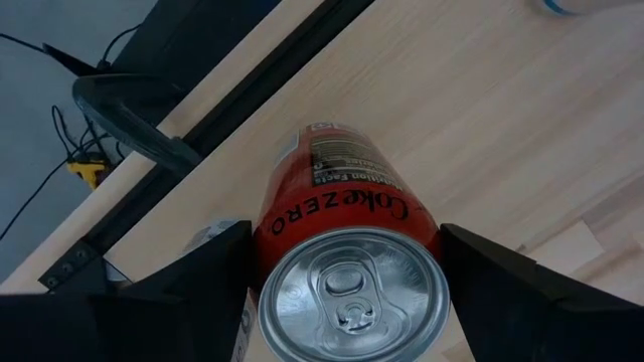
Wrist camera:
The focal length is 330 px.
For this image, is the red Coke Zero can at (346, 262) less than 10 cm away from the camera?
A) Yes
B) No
A

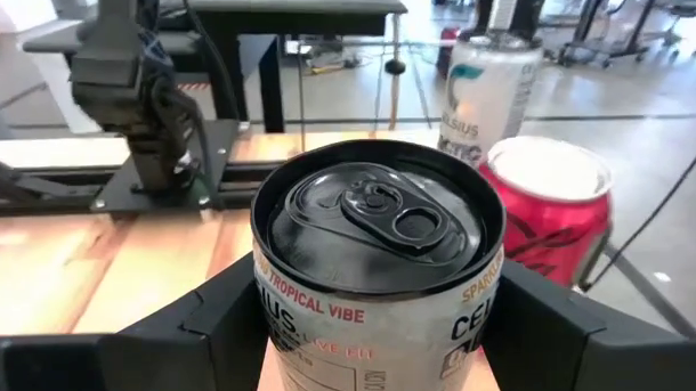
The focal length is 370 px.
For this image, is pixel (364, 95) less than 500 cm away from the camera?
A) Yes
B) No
A

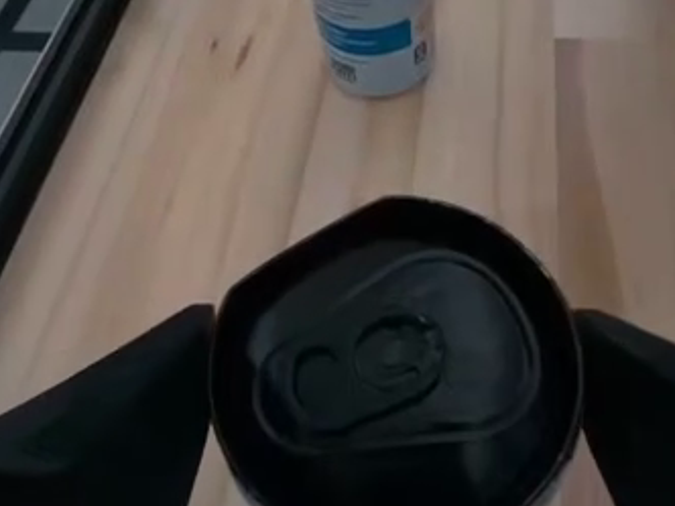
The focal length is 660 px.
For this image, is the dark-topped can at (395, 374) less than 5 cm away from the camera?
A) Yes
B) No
B

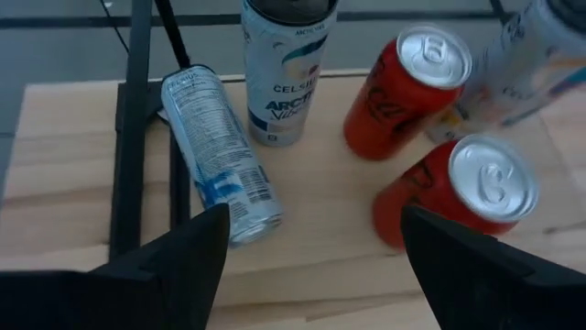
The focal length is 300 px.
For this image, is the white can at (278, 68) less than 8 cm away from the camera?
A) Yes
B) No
B

